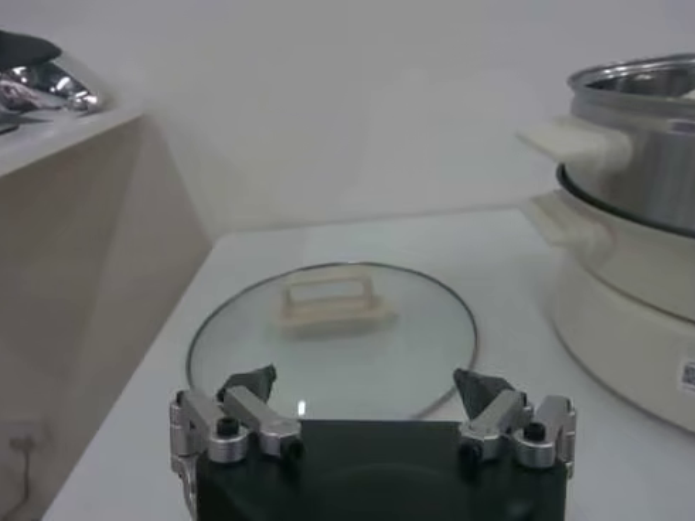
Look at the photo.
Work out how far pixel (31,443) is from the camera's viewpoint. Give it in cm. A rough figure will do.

About 97 cm

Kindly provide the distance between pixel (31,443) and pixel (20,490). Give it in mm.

About 176 mm

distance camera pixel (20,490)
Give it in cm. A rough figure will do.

About 105 cm

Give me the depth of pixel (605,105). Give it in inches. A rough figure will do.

About 11 in

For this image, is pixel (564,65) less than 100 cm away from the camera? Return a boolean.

True

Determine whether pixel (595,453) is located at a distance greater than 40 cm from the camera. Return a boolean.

False

